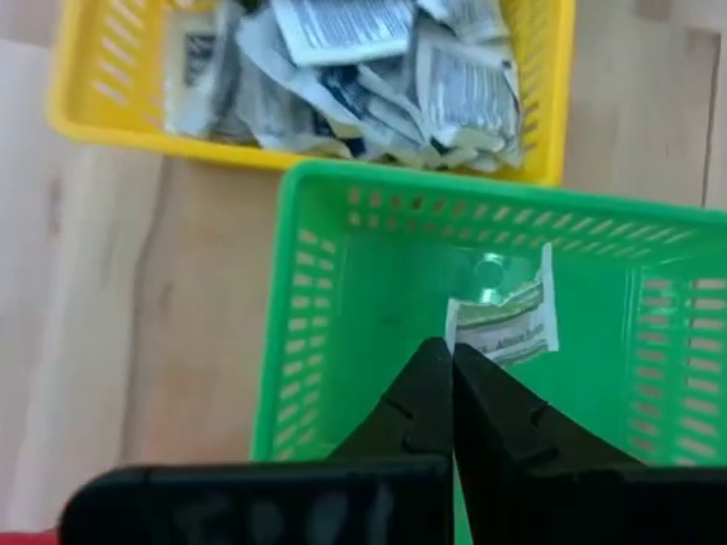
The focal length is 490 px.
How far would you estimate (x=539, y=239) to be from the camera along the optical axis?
181mm

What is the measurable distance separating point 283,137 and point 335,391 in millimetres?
98

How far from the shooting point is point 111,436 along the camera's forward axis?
0.655 feet

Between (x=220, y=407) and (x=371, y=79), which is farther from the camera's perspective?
(x=220, y=407)

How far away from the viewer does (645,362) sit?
0.19m

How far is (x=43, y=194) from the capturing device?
0.680 feet

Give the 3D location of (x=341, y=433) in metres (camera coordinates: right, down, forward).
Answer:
(-0.008, 0.064, 0.194)

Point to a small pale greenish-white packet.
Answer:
(505, 309)

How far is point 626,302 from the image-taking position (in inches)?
7.71

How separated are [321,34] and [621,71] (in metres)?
0.14

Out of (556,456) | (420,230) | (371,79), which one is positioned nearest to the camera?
(556,456)

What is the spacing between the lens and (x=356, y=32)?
0.15 m

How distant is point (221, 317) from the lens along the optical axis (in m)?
0.20

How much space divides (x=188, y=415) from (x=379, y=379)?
0.251 ft

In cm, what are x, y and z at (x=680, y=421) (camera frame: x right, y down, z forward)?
(11.3, 5.3, 16.3)

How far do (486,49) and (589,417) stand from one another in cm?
15.0

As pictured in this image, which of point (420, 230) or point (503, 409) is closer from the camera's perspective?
point (503, 409)

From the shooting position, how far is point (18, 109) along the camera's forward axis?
0.21m
